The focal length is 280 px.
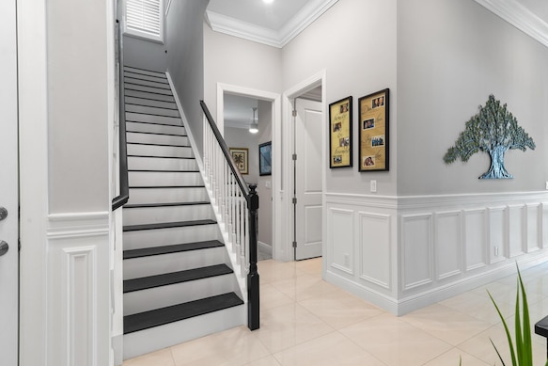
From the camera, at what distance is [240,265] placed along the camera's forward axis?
96.8 inches

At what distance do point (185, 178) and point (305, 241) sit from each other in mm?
1894

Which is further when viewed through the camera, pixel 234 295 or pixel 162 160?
pixel 162 160

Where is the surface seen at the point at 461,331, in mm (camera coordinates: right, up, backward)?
(1426, -1122, -2115)

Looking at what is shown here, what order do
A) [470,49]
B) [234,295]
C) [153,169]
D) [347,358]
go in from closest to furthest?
1. [347,358]
2. [234,295]
3. [470,49]
4. [153,169]

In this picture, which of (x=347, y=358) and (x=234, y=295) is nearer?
(x=347, y=358)

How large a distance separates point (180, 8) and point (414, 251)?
17.0 feet

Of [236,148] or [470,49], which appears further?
[236,148]

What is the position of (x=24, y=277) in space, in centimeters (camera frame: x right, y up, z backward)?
(-101, -38, -119)

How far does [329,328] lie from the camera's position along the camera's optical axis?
2.21 m

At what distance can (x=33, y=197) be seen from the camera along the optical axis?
119cm

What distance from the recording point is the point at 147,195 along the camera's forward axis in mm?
3172

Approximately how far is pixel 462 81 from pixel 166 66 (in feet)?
18.8

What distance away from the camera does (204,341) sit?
2083 mm

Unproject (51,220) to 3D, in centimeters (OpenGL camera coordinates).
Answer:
(-93, -16, -121)

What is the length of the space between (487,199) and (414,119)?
1443mm

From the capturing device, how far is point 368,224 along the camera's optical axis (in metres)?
2.65

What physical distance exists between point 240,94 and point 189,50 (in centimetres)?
126

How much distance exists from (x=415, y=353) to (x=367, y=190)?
4.37ft

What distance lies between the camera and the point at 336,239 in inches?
121

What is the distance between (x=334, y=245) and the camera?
311 cm

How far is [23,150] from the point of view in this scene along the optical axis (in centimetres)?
117

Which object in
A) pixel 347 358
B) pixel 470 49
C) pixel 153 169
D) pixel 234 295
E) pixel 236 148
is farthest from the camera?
pixel 236 148
